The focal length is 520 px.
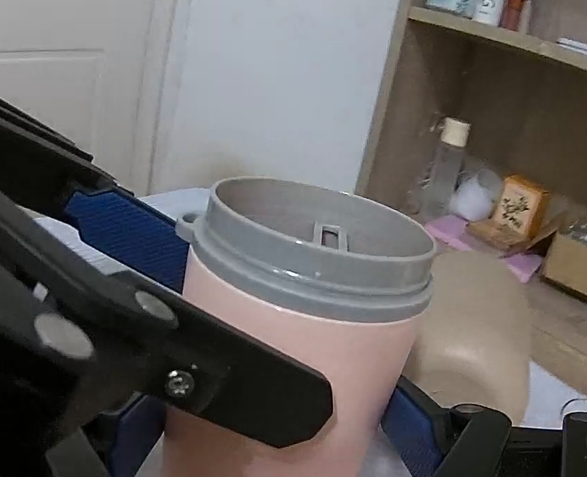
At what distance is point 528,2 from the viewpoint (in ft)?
2.050

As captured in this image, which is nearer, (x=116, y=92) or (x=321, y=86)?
(x=321, y=86)

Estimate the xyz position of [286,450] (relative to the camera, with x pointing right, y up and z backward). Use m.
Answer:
(-0.001, -0.047, -0.108)

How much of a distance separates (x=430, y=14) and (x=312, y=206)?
0.574m

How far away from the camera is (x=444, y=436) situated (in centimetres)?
10.0

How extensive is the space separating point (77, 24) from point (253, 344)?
1299 millimetres

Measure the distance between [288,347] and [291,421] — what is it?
15 mm

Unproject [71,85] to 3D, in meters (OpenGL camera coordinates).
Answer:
(-0.560, 0.397, -1.210)

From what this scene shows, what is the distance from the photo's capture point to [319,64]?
3.710 ft

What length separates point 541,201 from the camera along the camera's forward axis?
2.463 feet

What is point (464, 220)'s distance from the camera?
809 millimetres

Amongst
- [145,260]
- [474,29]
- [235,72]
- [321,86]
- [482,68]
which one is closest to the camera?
[145,260]

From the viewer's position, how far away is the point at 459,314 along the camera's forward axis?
0.742ft

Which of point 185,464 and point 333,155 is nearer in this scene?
point 185,464

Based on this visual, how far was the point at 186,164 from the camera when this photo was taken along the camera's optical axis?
4.832ft

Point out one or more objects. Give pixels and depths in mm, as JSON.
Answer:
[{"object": "cup", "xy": [362, 368], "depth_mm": 107}]

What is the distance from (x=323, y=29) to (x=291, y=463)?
1.121 meters

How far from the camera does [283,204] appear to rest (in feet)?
0.469
